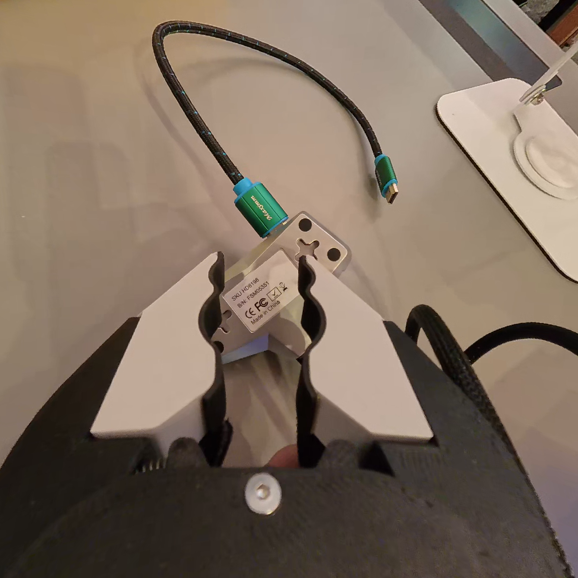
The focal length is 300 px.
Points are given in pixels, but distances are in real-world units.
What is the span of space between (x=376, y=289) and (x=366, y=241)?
4.0cm

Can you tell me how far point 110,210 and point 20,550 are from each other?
186 mm

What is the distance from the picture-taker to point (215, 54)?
10.22 inches

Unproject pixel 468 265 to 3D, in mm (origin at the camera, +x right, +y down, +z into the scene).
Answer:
(146, -20, 263)

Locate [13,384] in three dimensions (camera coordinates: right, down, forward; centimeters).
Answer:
(-14.1, 4.8, 14.0)

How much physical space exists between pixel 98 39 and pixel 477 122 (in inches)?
14.29

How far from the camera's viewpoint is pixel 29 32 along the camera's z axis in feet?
0.688

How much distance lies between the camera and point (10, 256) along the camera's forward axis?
0.158 meters

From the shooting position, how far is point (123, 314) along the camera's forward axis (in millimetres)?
167

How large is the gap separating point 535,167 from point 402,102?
14.5cm

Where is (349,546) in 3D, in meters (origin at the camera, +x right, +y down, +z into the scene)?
(0.008, 0.038, 0.045)

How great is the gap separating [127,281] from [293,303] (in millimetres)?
102

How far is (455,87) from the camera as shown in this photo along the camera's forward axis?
1.144 ft

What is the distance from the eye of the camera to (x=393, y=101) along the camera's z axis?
0.309 m

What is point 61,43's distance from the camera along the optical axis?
215mm

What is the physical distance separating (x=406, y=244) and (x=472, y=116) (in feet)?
0.630

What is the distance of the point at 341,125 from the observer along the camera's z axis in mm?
276

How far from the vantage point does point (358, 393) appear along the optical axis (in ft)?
0.241
